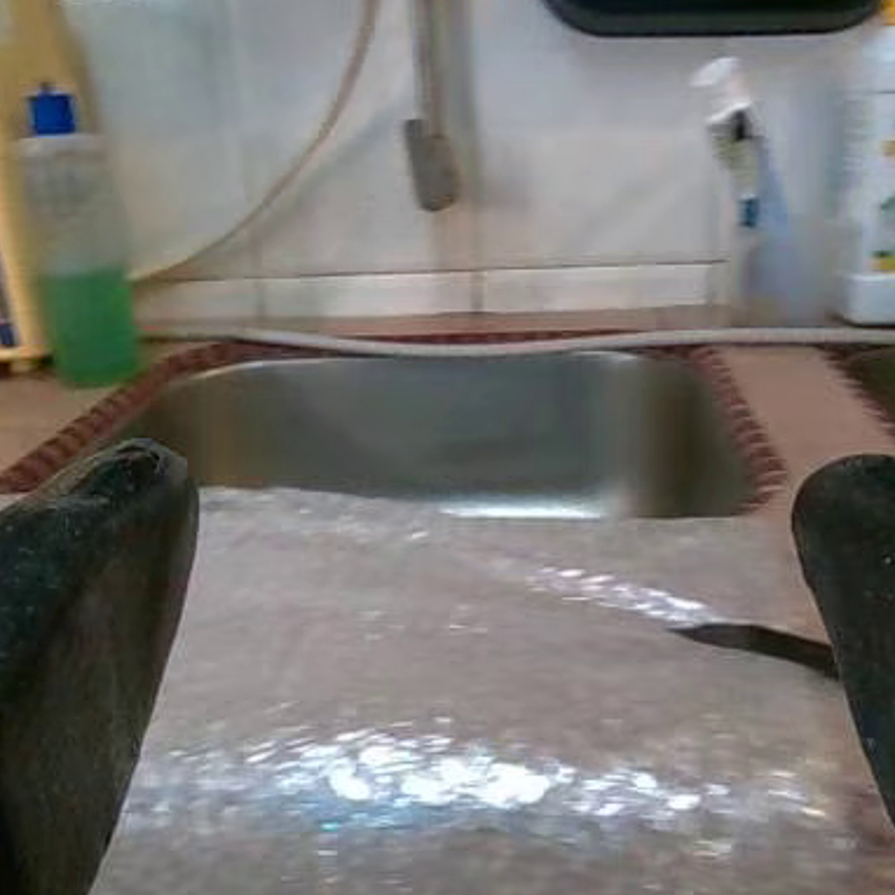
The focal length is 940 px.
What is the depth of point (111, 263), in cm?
64.3
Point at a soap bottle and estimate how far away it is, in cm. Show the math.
Location: (80, 256)
Opposite edges: (56, 93), (98, 385)
Size in the image = √((98 − 56)² + (385 − 93)²) = 295 px
Actual size ≈ 19.6 cm
Distance = focal length × actual size ÷ size in the image = 940 × 19.6 ÷ 295 = 62.5 cm
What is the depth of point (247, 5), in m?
0.731
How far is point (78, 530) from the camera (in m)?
0.074
